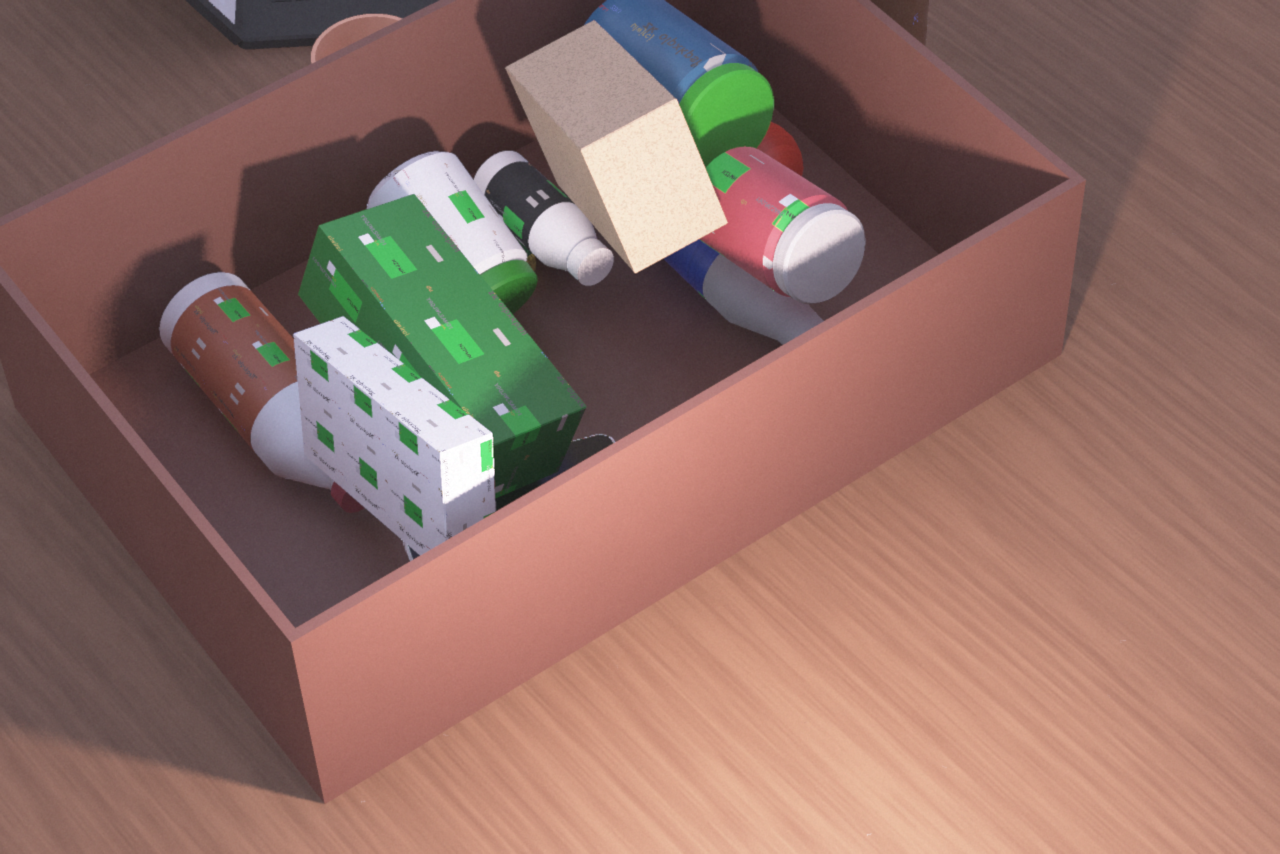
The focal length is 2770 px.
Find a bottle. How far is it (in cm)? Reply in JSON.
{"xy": [543, 217], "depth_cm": 190.5}
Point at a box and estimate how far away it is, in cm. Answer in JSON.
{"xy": [391, 437], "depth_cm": 167.7}
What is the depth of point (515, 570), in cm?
165.7
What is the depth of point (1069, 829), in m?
1.67
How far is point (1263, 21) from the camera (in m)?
2.12
